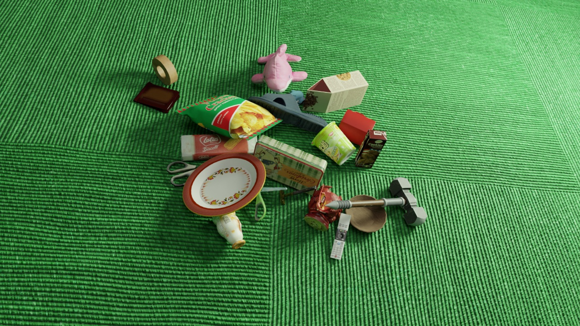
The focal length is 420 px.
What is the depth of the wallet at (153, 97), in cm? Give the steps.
Opposite edges: (140, 90), (174, 103)
True size ≈ 11.2 cm
Size in the image = sqrt((174 - 140)^2 + (103 - 90)^2) = 36 px
Depth = focal length * true size / size in the image = 420 * 11.2 / 36 = 130.7 cm
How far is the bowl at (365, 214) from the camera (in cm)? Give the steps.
Opposite edges: (346, 213), (386, 213)
True size ≈ 11.3 cm
Size in the image = 386 - 346 = 40 px
Depth = focal length * true size / size in the image = 420 * 11.3 / 40 = 118.7 cm
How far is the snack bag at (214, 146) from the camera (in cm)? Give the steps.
Opposite edges: (181, 148), (255, 144)
True size ≈ 21.9 cm
Size in the image = sqrt((255 - 181)^2 + (148 - 144)^2) = 74 px
Depth = focal length * true size / size in the image = 420 * 21.9 / 74 = 124.3 cm
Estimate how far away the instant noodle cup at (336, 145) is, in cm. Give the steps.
Opposite edges: (320, 130), (348, 158)
True size ≈ 11.9 cm
Size in the image = sqrt((348 - 320)^2 + (158 - 130)^2) = 40 px
Depth = focal length * true size / size in the image = 420 * 11.9 / 40 = 125.0 cm
